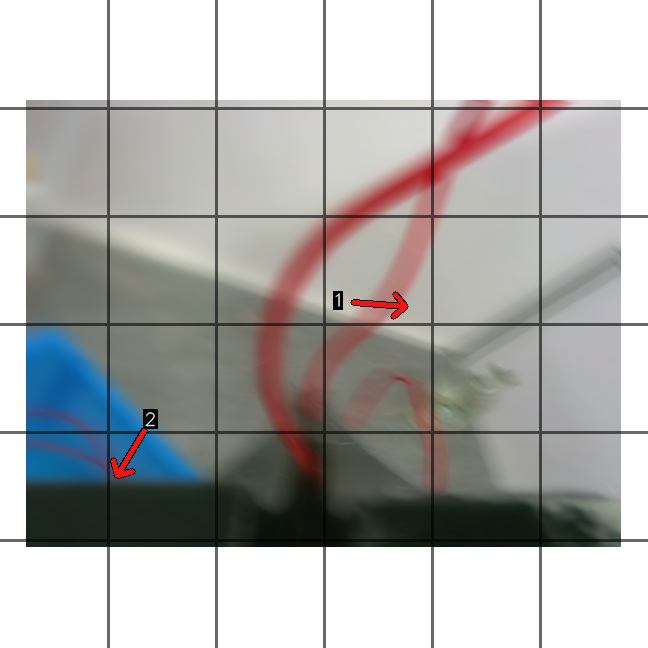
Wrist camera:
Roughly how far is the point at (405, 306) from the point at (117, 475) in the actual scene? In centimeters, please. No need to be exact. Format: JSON {"result_cm": 58}
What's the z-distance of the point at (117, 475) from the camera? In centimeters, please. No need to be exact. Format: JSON {"result_cm": 40}
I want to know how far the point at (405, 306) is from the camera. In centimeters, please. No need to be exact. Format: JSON {"result_cm": 84}
